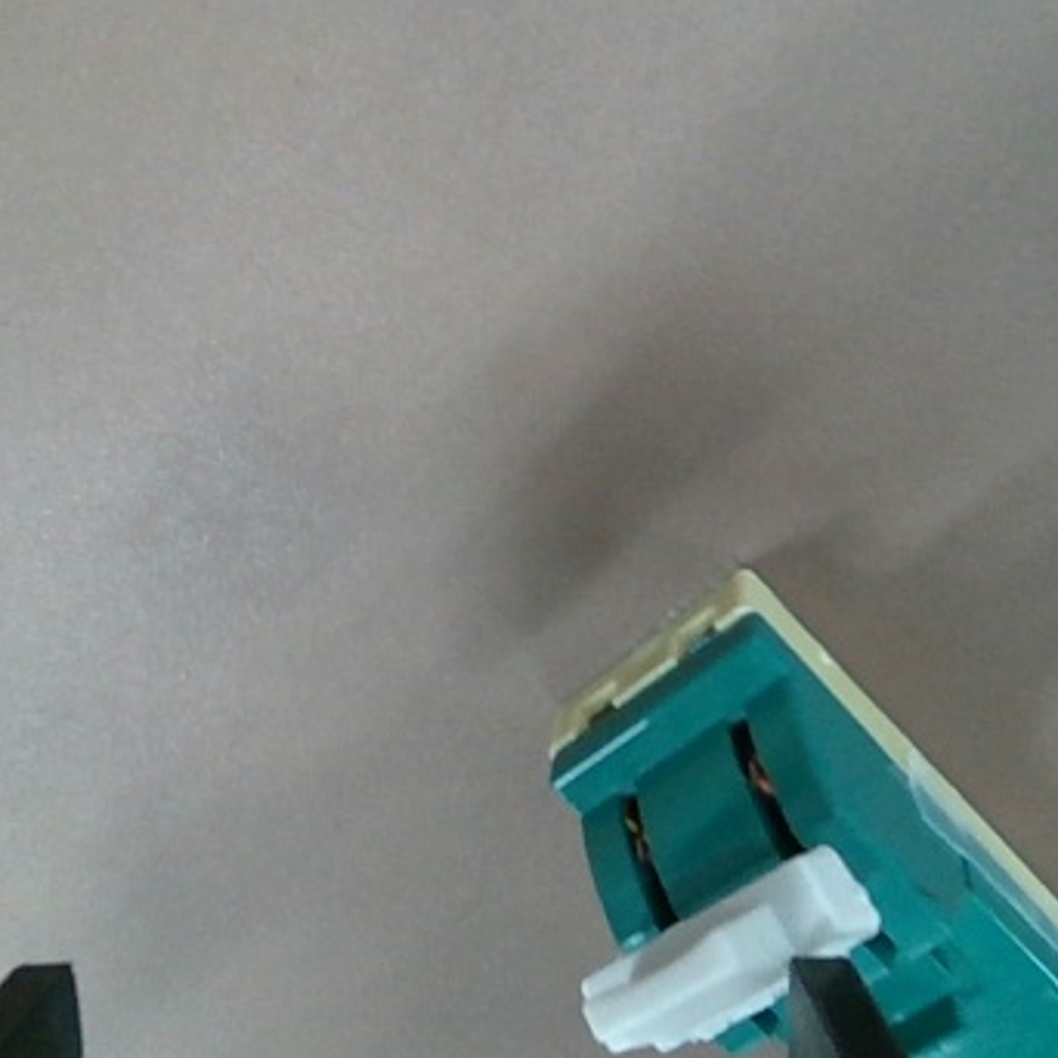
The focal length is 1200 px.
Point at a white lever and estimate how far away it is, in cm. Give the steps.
Location: (728, 957)
Edges: (594, 1039), (861, 888)
Apparent size = sqrt((861 - 594)^2 + (1039 - 888)^2) = 307 px
Physical size: about 4.3 cm
Distance = focal length * physical size / apparent size = 1200 * 4.3 / 307 = 16.8 cm
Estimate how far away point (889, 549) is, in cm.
19.5
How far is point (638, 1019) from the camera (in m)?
0.165
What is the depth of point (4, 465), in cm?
21.3
